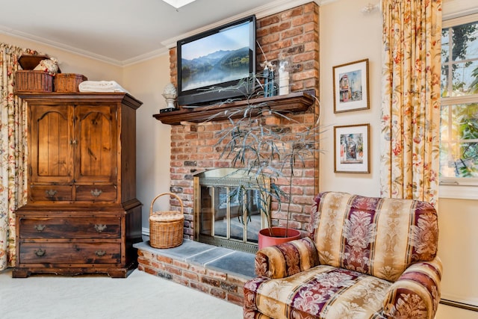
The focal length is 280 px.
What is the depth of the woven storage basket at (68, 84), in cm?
283.2
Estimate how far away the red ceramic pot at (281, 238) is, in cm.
210.6
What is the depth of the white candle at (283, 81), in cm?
235.2
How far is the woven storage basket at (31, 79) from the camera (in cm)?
275.6
